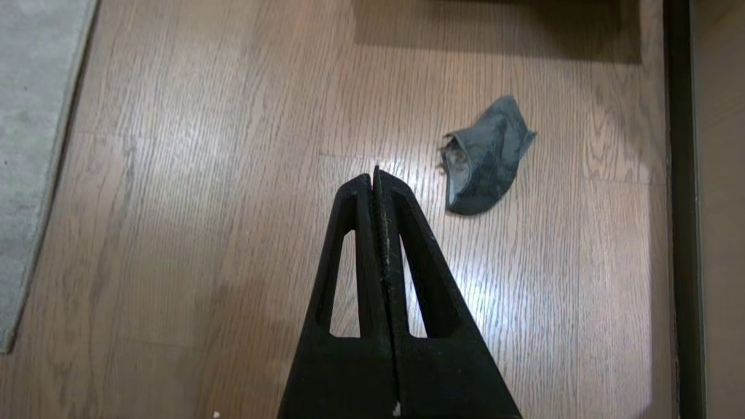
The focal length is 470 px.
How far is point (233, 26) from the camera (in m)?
0.757
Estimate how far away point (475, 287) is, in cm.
64.7
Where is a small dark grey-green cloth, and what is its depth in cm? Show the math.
Location: (483, 150)
Endpoints: (446, 187), (528, 130)
Size in pixels = √((528 - 446)² + (187 - 130)²) = 100 px
Physical size ≈ 14.1 cm
Depth = focal length × physical size / size in pixels = 470 × 14.1 / 100 = 66.3 cm
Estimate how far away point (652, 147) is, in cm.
68.2
